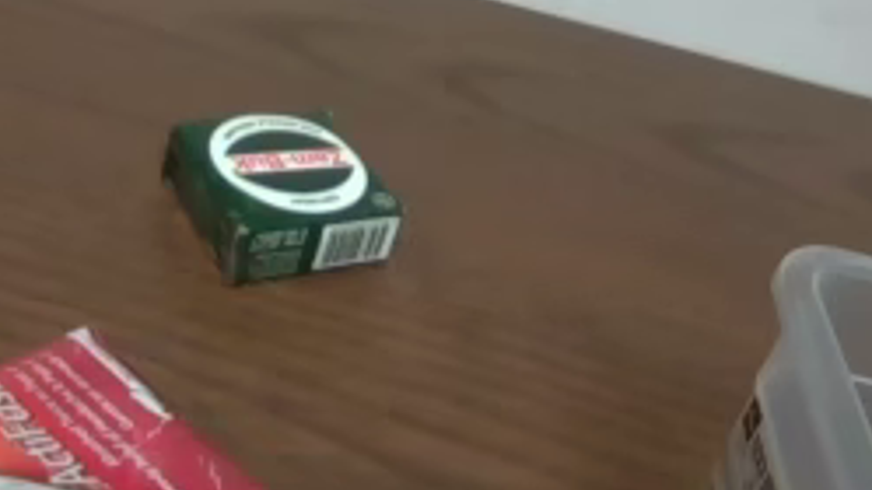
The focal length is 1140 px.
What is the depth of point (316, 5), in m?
0.566
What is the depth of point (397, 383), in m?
0.355
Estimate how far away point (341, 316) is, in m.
0.377
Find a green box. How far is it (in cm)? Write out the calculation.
Location: (288, 201)
Edges: (185, 207), (379, 180)
Apparent size = sqrt((379 - 185)**2 + (207 - 180)**2) = 196 px
Real size ~ 6.8 cm
Depth = focal length * real size / apparent size = 1140 * 6.8 / 196 = 39.6 cm
